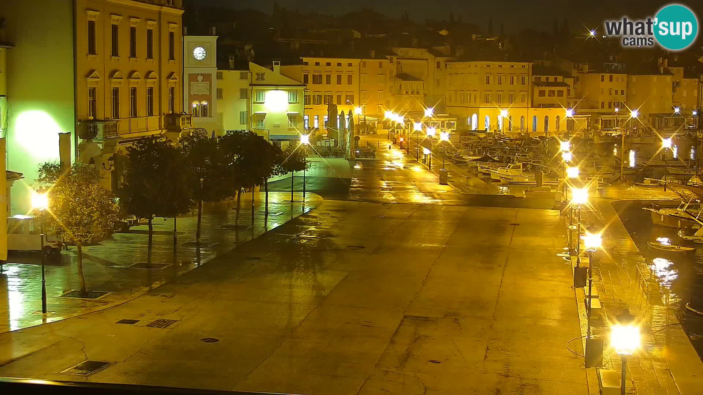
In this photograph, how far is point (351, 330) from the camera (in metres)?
17.8

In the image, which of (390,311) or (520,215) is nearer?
(390,311)

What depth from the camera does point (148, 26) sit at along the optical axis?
37.0 meters

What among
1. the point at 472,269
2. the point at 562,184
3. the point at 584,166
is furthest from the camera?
the point at 584,166

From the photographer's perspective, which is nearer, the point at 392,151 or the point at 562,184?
the point at 562,184

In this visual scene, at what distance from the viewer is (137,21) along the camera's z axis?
35906 millimetres

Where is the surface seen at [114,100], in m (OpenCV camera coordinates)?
(-9.70, -3.98, 34.38)

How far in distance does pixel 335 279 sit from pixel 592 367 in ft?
31.2

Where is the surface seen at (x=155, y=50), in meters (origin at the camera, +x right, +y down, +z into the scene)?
(-8.84, -6.65, 37.88)

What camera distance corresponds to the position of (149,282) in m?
21.9

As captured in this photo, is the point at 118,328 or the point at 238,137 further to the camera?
the point at 238,137

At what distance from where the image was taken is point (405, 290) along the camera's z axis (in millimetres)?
21938

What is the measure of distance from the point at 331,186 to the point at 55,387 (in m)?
45.0

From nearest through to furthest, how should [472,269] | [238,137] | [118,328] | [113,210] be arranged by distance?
[118,328] < [113,210] < [472,269] < [238,137]

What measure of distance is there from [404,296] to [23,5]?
19396 millimetres

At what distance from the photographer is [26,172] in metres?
31.9

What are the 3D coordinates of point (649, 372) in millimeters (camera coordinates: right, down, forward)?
(5381, 3172, 15172)

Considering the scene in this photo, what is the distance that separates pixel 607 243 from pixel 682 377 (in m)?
16.7

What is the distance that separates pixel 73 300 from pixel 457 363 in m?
9.29

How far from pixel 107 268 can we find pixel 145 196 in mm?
2251

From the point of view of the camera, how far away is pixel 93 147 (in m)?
31.6

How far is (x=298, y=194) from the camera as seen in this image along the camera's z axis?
44125mm

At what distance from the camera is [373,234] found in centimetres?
3139
